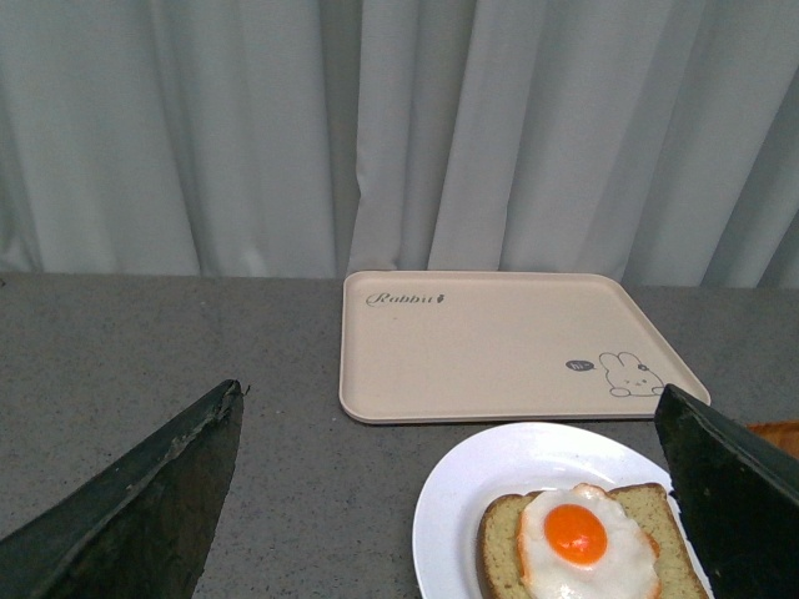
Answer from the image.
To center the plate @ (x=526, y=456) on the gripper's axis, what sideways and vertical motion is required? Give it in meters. right 0.095 m, down 0.246 m
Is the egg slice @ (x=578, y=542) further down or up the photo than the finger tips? down
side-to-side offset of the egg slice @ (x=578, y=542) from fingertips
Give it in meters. right 0.105 m
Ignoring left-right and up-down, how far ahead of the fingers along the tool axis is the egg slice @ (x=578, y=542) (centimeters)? around 12.0 cm
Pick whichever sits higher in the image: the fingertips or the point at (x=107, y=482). the fingertips
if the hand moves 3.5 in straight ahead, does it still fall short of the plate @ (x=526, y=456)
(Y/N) Y
